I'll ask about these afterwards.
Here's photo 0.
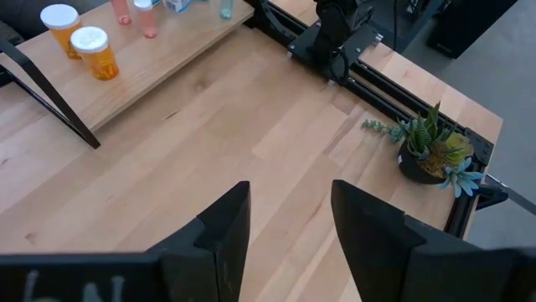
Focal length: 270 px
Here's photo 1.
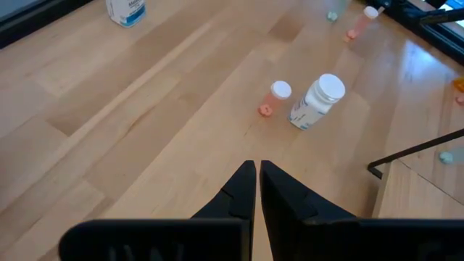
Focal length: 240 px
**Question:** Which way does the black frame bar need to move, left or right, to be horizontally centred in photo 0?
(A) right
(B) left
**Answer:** (A) right

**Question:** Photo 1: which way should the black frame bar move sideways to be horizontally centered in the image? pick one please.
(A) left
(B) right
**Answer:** (A) left

